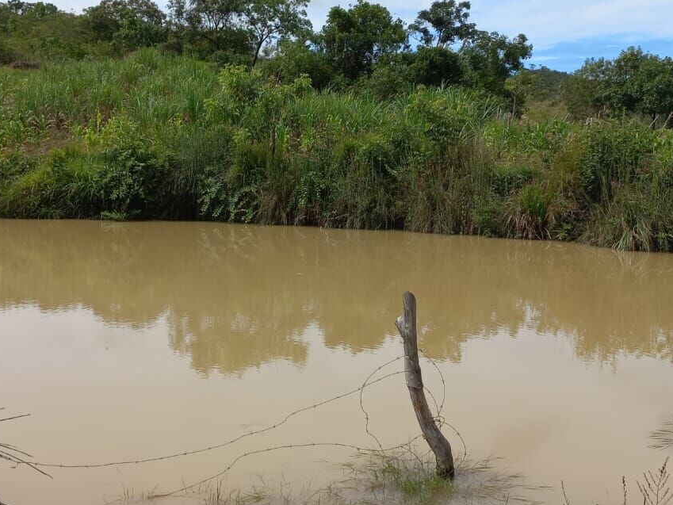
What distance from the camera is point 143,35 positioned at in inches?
1097

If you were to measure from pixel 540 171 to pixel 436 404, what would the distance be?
26.8ft

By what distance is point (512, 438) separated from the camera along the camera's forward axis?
17.3 feet

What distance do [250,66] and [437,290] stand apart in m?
17.8

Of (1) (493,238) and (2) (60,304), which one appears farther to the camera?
(1) (493,238)

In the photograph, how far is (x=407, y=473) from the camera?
4.55m

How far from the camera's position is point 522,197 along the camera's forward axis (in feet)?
42.9

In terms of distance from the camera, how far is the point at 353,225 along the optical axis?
1428 cm

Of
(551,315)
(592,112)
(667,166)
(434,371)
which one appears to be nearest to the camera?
(434,371)

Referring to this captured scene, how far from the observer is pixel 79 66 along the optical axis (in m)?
21.2

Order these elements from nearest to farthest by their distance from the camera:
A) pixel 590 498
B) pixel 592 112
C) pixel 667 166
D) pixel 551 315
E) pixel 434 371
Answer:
pixel 590 498 < pixel 434 371 < pixel 551 315 < pixel 667 166 < pixel 592 112

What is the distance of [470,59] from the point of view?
77.3 ft

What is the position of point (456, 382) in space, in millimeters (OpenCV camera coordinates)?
(887, 961, 6404)

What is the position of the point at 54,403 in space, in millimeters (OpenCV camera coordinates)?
(-1902, 1014, 5643)

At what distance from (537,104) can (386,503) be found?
23.5 m

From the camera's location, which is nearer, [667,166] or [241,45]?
[667,166]

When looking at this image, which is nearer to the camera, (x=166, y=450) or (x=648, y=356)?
(x=166, y=450)

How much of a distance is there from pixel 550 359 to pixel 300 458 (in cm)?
315

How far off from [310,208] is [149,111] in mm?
4289

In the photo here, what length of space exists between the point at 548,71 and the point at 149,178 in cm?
2550

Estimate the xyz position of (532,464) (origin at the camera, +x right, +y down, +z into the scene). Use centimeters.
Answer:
(108, 118, 484)

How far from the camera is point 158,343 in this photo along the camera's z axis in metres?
7.34

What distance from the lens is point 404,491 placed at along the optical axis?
14.2 feet
